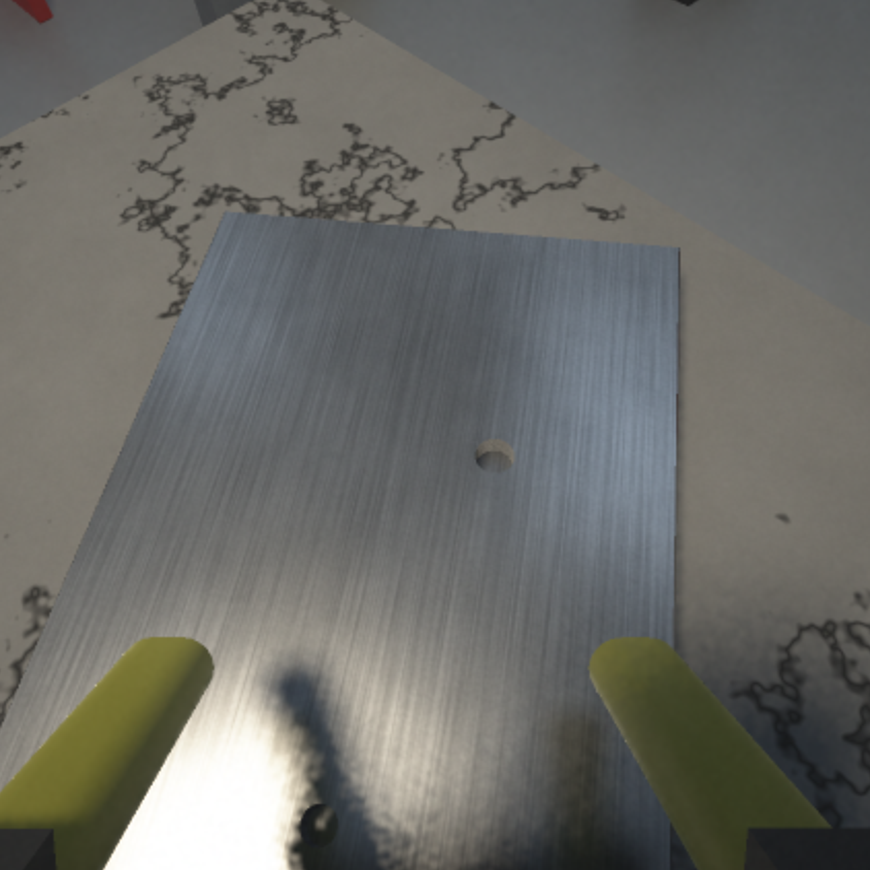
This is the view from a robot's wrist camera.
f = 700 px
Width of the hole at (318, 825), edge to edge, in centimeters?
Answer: 0.7cm
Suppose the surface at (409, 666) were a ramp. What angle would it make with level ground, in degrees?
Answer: 0°
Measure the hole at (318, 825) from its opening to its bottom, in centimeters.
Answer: 0.7cm
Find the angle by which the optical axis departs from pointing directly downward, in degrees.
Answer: 30°
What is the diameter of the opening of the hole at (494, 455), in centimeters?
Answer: 0.9cm
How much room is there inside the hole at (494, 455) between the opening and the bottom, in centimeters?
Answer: 0.6cm
